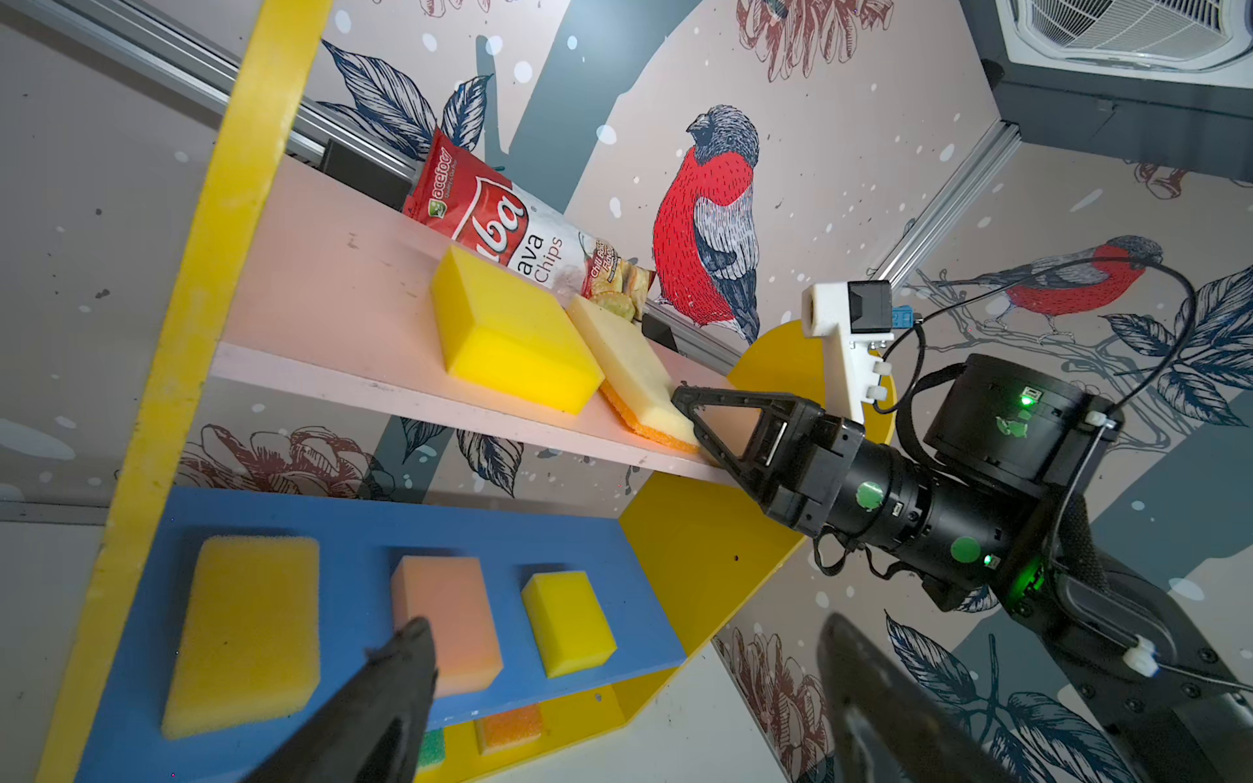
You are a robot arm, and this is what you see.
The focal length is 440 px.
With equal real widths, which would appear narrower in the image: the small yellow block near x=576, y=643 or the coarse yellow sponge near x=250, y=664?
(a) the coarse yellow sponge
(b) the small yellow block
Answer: b
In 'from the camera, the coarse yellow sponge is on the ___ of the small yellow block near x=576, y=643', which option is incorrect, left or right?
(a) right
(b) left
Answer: a
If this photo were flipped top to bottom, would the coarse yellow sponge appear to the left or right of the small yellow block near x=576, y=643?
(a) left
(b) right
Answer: a
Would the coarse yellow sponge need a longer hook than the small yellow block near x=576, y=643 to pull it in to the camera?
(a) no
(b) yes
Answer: a
